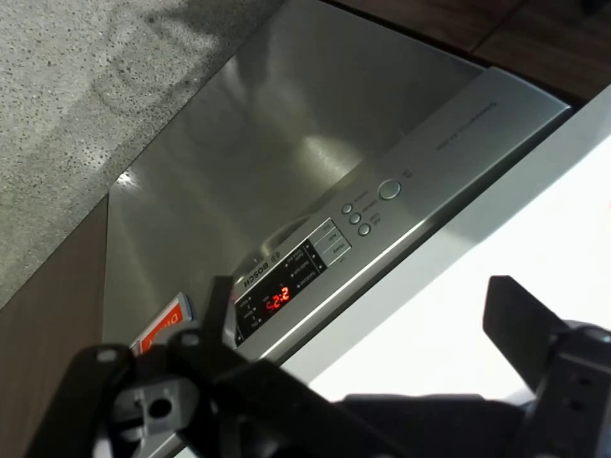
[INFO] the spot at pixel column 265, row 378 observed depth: 3.6 inches.
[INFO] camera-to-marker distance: Not found.
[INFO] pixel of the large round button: column 389, row 188
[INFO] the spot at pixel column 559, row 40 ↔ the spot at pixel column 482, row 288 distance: 9.1 inches.
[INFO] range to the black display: 17.5 inches.
